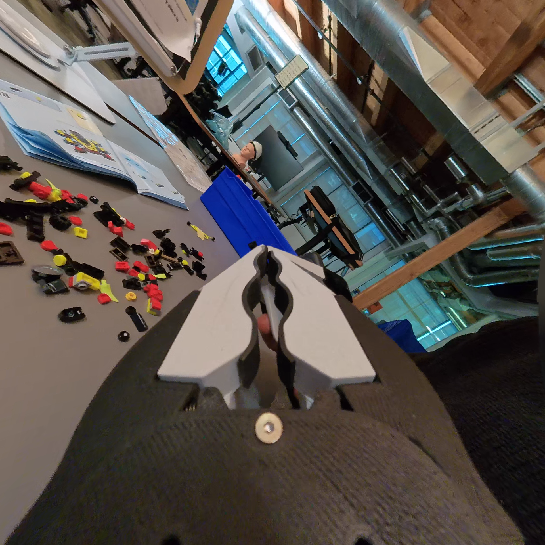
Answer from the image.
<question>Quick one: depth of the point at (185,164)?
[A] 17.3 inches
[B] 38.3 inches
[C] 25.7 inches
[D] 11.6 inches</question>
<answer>C</answer>
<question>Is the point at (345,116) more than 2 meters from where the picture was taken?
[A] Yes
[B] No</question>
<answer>A</answer>
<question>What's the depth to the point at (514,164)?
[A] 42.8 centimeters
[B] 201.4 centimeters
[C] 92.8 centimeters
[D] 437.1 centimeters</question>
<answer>B</answer>
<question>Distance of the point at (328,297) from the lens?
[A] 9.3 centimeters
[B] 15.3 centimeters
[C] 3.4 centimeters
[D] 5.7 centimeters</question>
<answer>A</answer>
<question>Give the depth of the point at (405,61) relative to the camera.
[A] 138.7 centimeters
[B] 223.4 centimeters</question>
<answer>B</answer>
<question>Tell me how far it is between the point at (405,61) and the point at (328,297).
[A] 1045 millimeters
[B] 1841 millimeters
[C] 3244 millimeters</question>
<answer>C</answer>
